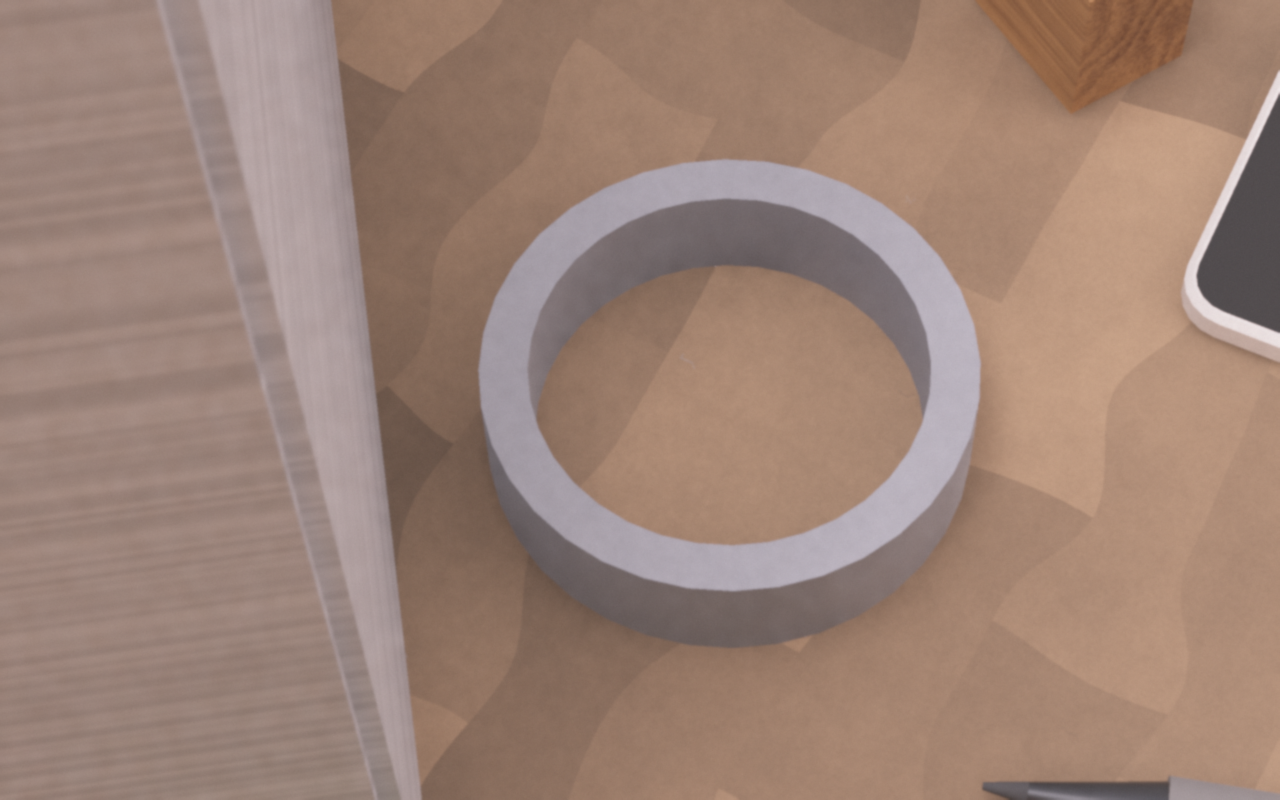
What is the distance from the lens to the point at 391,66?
616 mm

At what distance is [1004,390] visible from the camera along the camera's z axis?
0.572 meters

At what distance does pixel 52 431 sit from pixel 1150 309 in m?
0.294

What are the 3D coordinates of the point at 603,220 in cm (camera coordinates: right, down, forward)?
(-0.7, -3.5, 56.6)

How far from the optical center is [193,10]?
285mm

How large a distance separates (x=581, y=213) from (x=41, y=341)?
249 mm

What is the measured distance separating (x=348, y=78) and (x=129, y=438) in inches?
10.94

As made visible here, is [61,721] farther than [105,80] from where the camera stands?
Yes

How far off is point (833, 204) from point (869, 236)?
0.010 meters

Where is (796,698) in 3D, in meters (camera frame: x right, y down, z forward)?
(0.029, 0.055, 0.540)

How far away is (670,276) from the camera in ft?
1.927

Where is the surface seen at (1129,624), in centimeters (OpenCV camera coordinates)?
(9.2, 4.2, 54.6)

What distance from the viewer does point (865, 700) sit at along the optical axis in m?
0.539

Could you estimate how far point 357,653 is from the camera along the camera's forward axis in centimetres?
41.2

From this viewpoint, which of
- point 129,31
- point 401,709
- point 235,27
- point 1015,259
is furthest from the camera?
point 1015,259

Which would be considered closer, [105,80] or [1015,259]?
[105,80]

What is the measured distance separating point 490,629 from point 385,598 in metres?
0.053

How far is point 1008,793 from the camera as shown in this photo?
0.520 m

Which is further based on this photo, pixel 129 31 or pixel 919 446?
pixel 919 446

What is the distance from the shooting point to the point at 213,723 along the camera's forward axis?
16.42 inches

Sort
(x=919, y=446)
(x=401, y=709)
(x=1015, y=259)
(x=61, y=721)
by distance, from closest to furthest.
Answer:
(x=61, y=721) → (x=401, y=709) → (x=919, y=446) → (x=1015, y=259)

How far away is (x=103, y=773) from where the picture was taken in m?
0.426

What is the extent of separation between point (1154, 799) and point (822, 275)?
129mm
